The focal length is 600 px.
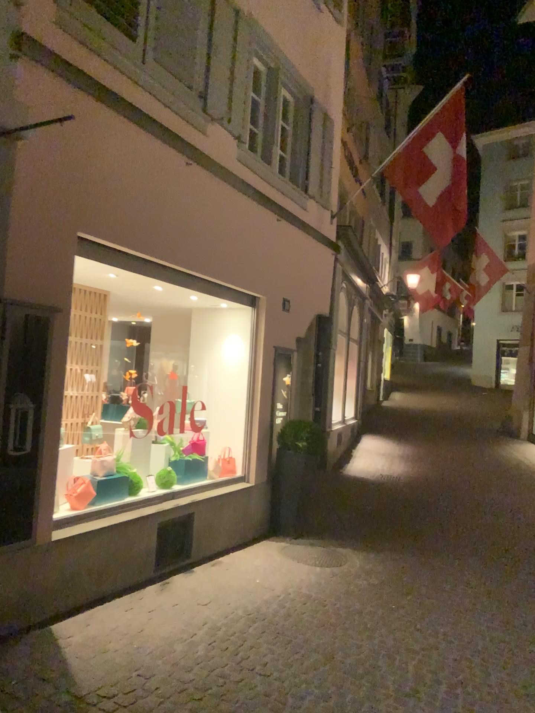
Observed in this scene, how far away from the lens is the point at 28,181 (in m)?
3.77

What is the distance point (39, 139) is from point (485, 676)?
15.4 feet

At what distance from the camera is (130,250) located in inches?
182

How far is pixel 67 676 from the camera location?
3285mm

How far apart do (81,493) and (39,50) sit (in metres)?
3.18

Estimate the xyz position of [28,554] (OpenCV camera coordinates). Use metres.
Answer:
(-1.53, 1.31, 3.81)

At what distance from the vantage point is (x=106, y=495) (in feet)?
16.3

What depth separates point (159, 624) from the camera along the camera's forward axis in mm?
4141

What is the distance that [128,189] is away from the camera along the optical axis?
4.62 m

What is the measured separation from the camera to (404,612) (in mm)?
4852

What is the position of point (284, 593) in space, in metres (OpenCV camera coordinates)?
(0.15, 2.03, 4.93)

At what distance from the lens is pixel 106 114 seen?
4426 millimetres

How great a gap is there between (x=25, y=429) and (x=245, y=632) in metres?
2.07

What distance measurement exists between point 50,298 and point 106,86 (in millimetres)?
1686

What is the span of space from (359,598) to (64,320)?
328 cm

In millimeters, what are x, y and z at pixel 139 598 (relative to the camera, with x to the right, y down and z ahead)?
(-967, 1903, 4527)

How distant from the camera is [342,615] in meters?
4.66
